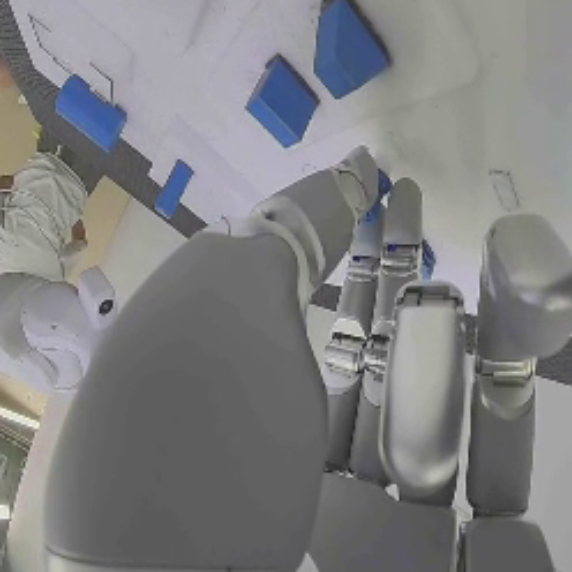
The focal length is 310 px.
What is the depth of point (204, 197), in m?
0.278
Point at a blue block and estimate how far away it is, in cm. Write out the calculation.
Location: (349, 51)
Edges: (320, 18), (366, 82)
Size in the image = √((366 − 320)² + (82 − 18)²) = 79 px
Real size ≈ 2.0 cm
Depth = focal length × real size / size in the image = 310 × 2.0 / 79 = 7.8 cm
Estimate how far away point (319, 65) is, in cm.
7.7
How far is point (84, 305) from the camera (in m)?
0.340
